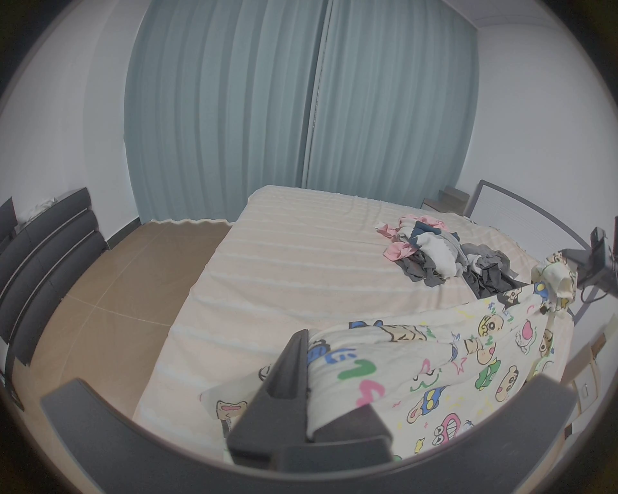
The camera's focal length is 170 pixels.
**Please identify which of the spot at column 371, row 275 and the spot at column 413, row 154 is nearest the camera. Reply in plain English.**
Pretty sure it's the spot at column 371, row 275.

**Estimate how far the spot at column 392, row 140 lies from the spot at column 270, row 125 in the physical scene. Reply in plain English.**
About 100.8 centimeters apart.

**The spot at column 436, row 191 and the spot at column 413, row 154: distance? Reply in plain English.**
Straight line: 59.5 centimeters.

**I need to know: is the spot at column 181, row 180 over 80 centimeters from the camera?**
Yep

